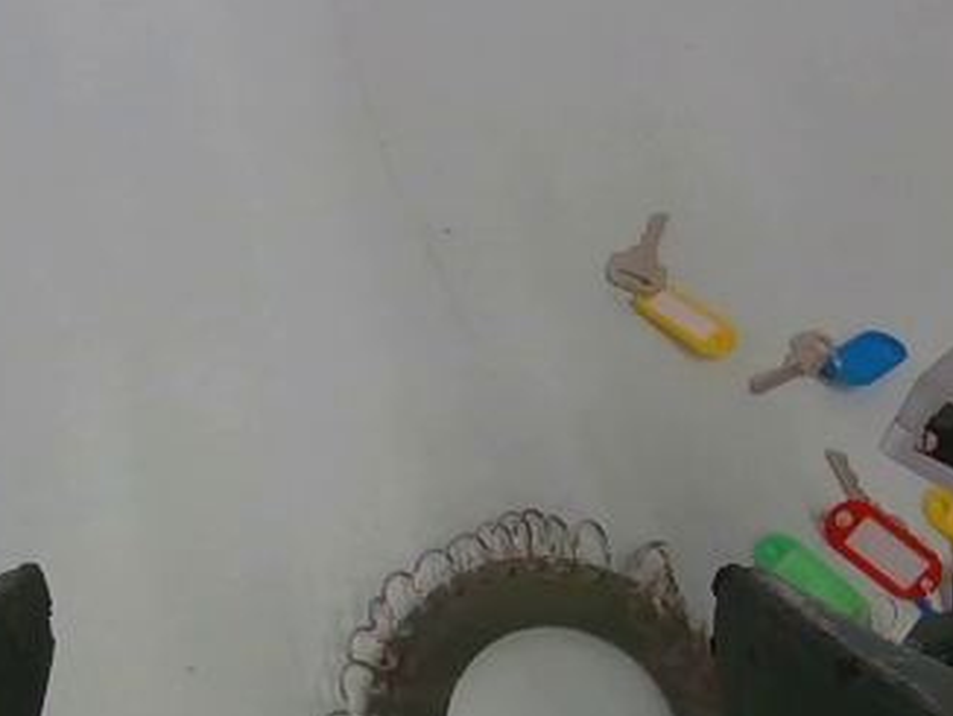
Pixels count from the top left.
(1) If you spun the picture half a turn, which of the green-tagged key at (784, 545) or the yellow tag at (667, 308) would sit lower in the frame?
Solution: the yellow tag
(2) In standard pixel coordinates, does the yellow tag at (667, 308) have a larger x-coordinate than the blue-tagged key at (869, 355)?
Solution: no
(3) If tape were laid horizontally from the left edge of the picture, which would it reach using less tape, the yellow tag at (667, 308) or the red-tagged key at (857, 527)?
Solution: the yellow tag
